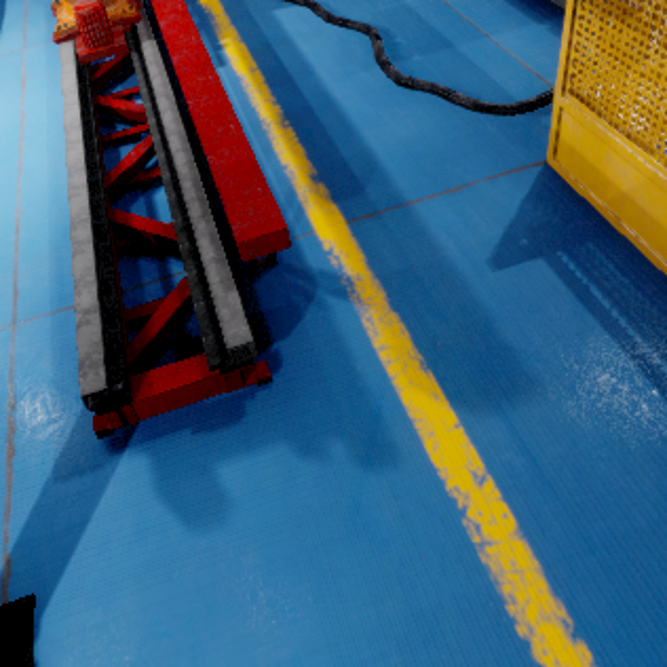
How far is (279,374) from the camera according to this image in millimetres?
3530

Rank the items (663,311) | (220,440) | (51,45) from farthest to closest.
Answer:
(51,45) > (663,311) > (220,440)

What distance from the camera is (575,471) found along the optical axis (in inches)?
122

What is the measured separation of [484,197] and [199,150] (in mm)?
2107

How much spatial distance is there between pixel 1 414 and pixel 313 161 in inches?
100

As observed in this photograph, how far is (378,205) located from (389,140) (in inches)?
28.1

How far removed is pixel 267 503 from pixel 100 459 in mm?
861

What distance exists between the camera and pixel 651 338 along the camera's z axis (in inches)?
137

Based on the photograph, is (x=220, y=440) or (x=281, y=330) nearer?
(x=220, y=440)

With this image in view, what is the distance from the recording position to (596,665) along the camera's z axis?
8.73 feet

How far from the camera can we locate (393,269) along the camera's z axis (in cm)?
391

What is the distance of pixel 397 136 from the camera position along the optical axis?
4.72 m

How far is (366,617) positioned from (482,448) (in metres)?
0.87

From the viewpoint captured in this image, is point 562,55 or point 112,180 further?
point 112,180

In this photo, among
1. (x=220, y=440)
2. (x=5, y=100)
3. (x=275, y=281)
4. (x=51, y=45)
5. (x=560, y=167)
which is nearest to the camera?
(x=220, y=440)

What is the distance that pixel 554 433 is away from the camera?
10.5 ft

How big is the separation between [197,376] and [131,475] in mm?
537

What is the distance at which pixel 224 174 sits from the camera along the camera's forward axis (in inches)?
144

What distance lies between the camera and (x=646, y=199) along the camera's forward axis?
11.9 ft

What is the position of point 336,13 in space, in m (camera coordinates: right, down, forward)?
(0.03, -3.07, 6.08)

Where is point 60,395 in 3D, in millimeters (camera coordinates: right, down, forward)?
(-1454, 312, 3568)

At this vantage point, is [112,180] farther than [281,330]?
Yes

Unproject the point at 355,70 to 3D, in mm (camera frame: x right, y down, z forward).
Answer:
(181, -2193, 5362)
